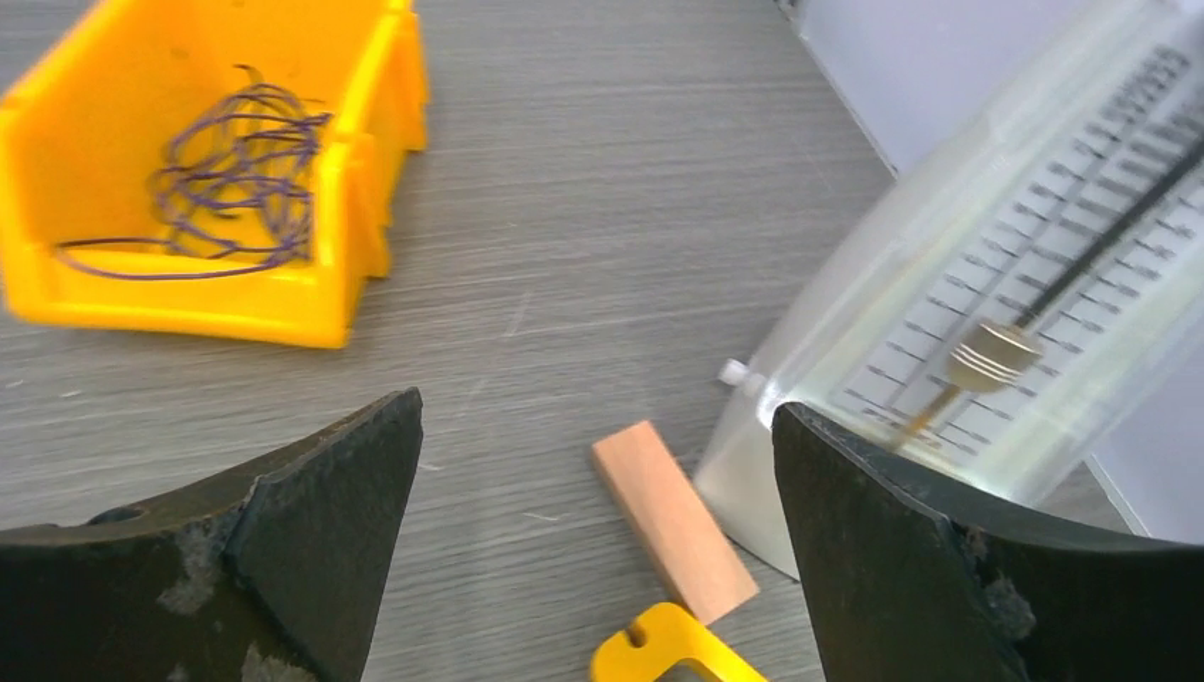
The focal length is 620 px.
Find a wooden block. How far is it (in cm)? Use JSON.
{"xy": [700, 567], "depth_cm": 21.3}
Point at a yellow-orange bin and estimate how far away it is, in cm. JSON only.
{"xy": [131, 77], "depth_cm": 25.9}
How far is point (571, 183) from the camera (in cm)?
33.7
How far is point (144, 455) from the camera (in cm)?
22.7
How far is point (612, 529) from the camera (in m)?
0.23
